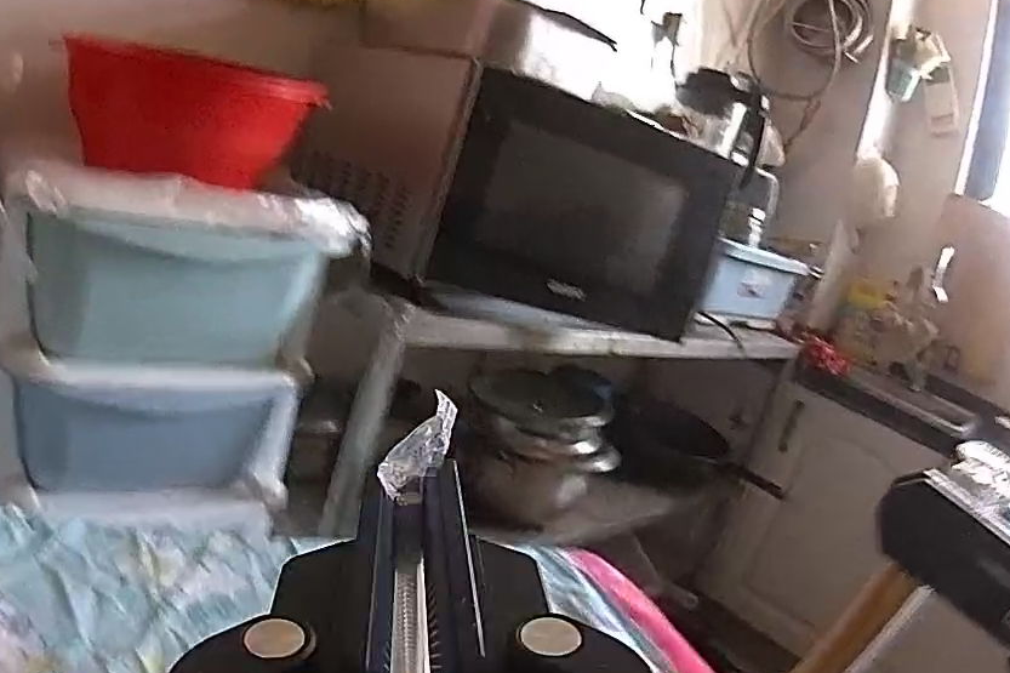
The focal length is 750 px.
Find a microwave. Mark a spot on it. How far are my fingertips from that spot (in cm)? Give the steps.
Where the fingertips would meet: pixel (394, 512), depth ≈ 13.1 cm
Microwave: pixel (489, 182), depth ≈ 81.7 cm
Forward = object depth - fingertip depth = 81.7 - 13.1 = 68.6 cm
Right of the fingertips ≈ 10.4 cm
Down from the fingertips ≈ -18.5 cm
Distance = sqrt(forward^2 + right^2 + down^2) = sqrt(68.6^2 + 10.4^2 + (-18.5)^2) = 71.8 cm
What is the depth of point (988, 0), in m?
1.531
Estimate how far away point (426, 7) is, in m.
0.879
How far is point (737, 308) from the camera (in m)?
1.401
